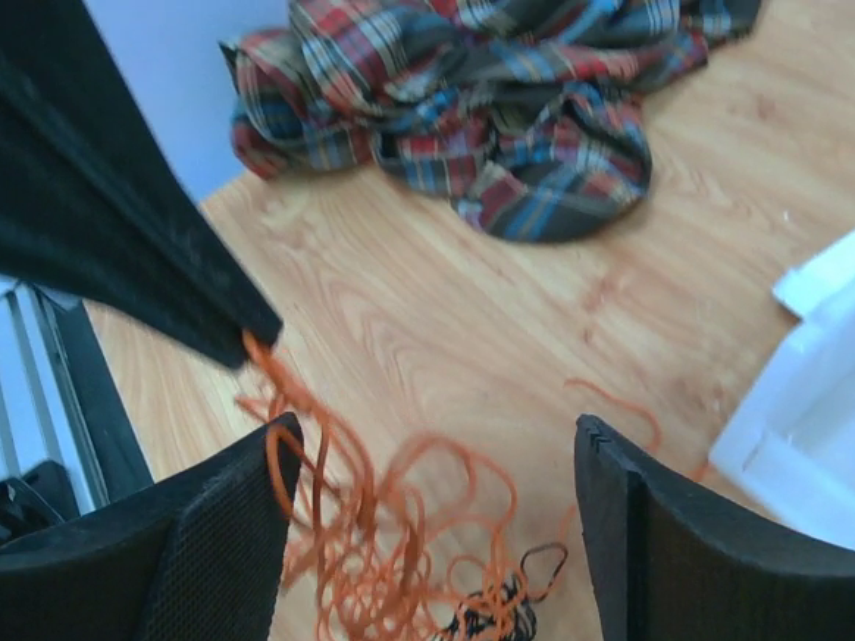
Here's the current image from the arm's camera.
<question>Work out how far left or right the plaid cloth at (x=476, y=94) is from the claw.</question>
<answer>right by 1.3 centimetres</answer>
